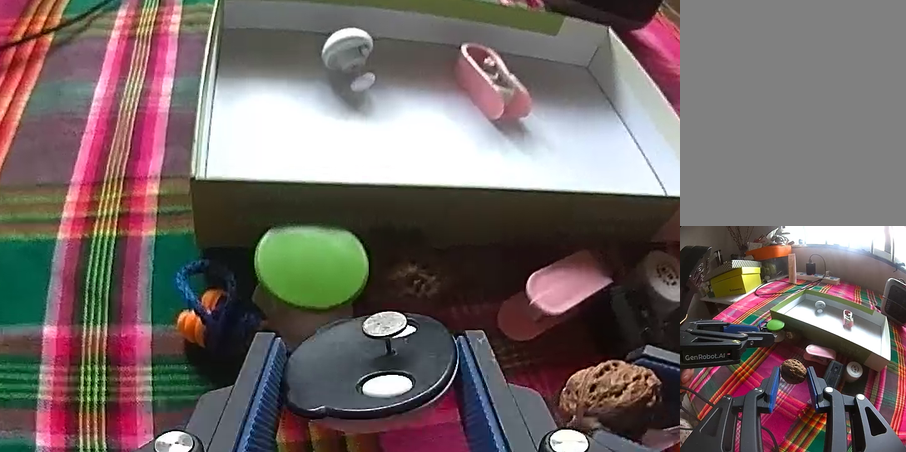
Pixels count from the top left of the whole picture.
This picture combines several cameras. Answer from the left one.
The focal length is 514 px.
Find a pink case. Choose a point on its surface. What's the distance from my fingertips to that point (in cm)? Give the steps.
Where the fingertips would meet: pixel (367, 348), depth ≈ 13.1 cm
Pink case: pixel (492, 79), depth ≈ 25.6 cm
Ahead = object depth - fingertip depth = 25.6 - 13.1 = 12.5 cm
Right of the fingertips ≈ 6.5 cm
Down from the fingertips ≈ -10.6 cm
Straight-line distance = √(ahead² + right² + down²) = √(12.5² + 6.5² + (-10.6)²) = 17.6 cm
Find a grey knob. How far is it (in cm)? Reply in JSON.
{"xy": [348, 58], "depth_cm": 24.1}
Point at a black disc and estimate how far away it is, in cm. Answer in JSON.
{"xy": [370, 378], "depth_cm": 10.9}
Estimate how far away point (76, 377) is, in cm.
13.8
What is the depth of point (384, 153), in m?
0.22
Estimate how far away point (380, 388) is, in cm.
10.6
